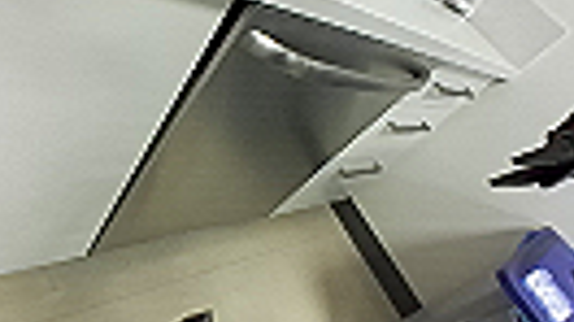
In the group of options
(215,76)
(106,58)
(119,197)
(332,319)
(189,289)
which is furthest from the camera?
(332,319)

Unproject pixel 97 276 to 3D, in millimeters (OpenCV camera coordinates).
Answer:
(-495, 302, 1006)

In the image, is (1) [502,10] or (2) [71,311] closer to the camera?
(2) [71,311]

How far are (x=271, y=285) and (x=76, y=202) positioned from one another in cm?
77.0

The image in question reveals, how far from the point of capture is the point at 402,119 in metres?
1.205

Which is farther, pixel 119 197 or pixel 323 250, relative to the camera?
pixel 323 250

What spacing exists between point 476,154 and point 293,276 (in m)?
0.755

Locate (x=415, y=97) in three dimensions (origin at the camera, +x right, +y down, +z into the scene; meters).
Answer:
(0.348, -0.172, 1.099)

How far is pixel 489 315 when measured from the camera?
0.910m

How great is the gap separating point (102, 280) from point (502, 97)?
132.0 centimetres

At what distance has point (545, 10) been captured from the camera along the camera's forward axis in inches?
48.02

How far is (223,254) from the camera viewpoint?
1289 millimetres

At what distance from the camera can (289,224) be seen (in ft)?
5.157

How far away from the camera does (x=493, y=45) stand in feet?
4.273

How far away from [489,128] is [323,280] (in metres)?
0.781

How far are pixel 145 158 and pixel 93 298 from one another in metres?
0.482

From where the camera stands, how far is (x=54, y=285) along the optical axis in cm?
93.4

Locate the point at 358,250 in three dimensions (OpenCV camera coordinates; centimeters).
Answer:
(30.5, 38.3, 171.3)

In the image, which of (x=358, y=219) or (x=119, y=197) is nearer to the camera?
(x=119, y=197)

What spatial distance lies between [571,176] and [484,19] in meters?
0.850

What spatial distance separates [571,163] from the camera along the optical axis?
0.622m

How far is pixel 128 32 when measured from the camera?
1.533ft

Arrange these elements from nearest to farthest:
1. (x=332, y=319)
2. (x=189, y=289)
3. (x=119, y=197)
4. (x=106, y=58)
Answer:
(x=106, y=58)
(x=119, y=197)
(x=189, y=289)
(x=332, y=319)
